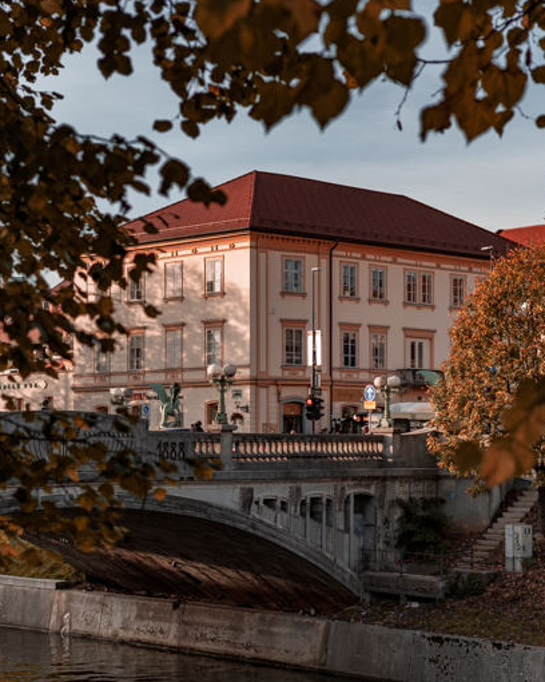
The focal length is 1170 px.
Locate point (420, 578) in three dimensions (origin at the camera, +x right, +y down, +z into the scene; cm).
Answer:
(371, 596, 2937)

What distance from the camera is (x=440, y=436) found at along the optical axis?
3360 cm

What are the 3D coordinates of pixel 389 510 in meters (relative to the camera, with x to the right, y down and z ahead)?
(3.26, 4.71, 32.63)

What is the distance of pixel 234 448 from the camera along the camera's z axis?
95.6 feet

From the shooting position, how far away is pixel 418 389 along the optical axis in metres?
57.6

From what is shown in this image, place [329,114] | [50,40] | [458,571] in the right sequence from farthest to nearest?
1. [458,571]
2. [50,40]
3. [329,114]

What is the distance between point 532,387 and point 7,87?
5020 millimetres

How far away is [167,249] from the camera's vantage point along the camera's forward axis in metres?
56.5

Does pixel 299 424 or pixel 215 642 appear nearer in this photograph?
pixel 215 642

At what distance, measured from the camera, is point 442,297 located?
60.1m

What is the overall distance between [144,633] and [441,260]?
106 ft

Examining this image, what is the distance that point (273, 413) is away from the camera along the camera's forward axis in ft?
174

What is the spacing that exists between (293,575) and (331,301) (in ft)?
82.6

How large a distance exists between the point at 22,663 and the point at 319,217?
103ft

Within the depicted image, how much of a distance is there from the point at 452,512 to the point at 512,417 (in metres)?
30.5

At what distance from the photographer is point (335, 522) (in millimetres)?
31276

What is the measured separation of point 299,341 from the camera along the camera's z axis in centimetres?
5404

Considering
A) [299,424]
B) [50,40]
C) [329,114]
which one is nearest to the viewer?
[329,114]

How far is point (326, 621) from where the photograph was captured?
95.6 feet

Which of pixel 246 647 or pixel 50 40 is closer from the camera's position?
pixel 50 40

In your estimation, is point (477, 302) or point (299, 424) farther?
point (299, 424)

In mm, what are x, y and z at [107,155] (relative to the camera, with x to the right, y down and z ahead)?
(-917, -1028, 6514)

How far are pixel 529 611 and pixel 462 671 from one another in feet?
7.30
